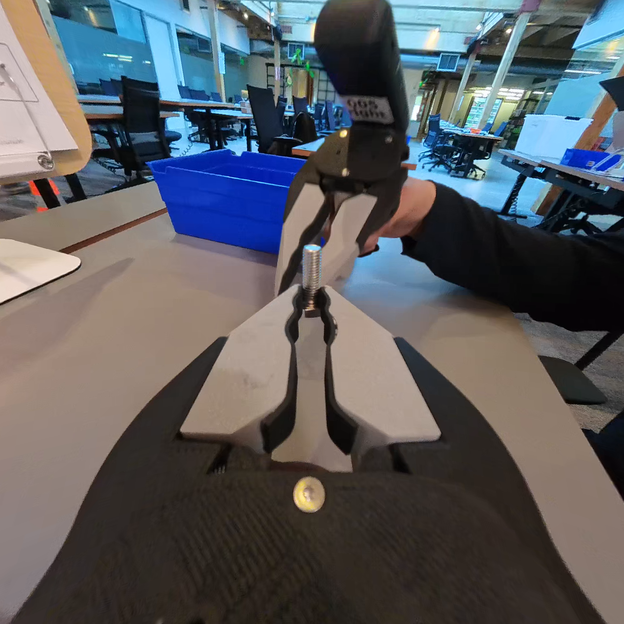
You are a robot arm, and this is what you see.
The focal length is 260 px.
[request] Figure out the depth difference between pixel 570,183 and the closer pixel 438,240
Measure in meters.
[reply] Around 1.59 metres, I think.
[request] Estimate the true distance between pixel 438,240 and pixel 579,202. Measure in meters.
[reply] Just about 2.39 metres.
[request] Pixel 149,117 or pixel 462,370, which one's closer?
[reply] Pretty sure it's pixel 462,370.
[request] Camera-to-pixel 233,343 range? Measure in meters.
[reply] 0.09 metres from the camera.
[request] Camera distance of pixel 579,202? Measure in meters.
[reply] Close to 1.82 metres.
[request] Depth estimate for pixel 93,161, please. Measure in meters.
[reply] 3.73 metres.
[request] What's the spatial distance between pixel 570,183 and pixel 462,370? Measure in meters.
[reply] Approximately 2.57 metres.
